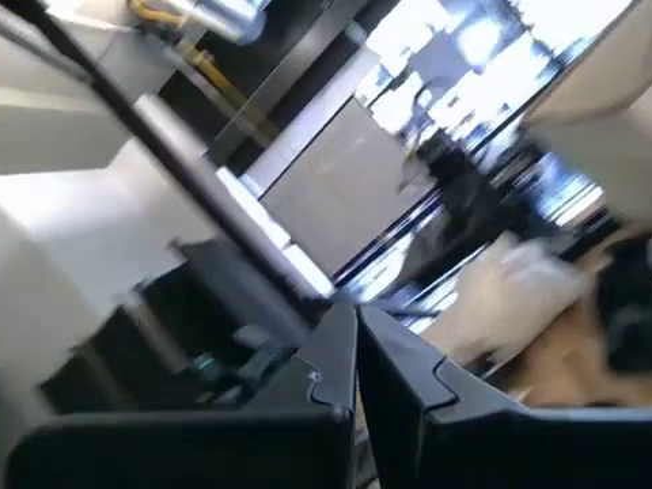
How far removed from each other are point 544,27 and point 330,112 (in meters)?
1.415

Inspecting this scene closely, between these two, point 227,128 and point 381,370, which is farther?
point 227,128

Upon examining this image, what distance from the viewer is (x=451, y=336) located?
0.642 m

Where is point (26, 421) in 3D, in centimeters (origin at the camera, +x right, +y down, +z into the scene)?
(-154.1, 91.1, 221.1)

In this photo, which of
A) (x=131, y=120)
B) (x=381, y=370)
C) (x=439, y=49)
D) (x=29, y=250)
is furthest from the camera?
(x=439, y=49)

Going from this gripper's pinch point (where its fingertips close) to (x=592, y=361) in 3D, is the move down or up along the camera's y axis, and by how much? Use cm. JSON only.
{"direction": "down", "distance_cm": 10.6}

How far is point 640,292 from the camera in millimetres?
419

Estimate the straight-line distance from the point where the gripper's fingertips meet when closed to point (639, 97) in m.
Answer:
0.408

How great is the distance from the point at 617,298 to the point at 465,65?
2762mm

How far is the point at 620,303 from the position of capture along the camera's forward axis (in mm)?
430

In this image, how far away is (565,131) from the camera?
51.9 centimetres

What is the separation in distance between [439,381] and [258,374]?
2.975ft

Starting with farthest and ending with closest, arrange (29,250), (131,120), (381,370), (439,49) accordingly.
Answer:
(439,49) > (29,250) > (131,120) > (381,370)

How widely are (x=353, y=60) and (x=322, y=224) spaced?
45.64 inches

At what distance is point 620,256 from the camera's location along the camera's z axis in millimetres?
524

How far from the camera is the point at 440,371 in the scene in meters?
0.069

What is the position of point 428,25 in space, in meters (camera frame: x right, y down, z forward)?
(0.668, -1.431, 2.872)

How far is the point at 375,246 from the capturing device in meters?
3.105

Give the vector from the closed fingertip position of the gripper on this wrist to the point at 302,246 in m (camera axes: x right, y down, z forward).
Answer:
(-0.187, -0.004, 3.182)

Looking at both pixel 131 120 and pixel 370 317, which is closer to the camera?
pixel 370 317

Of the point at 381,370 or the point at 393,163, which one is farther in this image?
the point at 393,163

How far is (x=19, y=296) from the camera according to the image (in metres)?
2.161

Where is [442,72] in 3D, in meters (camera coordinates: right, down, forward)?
(0.760, -1.125, 2.889)

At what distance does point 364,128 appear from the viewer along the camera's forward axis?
3019mm

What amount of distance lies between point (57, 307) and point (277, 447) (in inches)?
98.45

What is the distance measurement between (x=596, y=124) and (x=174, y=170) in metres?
0.712

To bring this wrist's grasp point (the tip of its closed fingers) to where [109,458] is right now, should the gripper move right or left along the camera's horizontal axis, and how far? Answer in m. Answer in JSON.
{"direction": "left", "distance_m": 0.027}
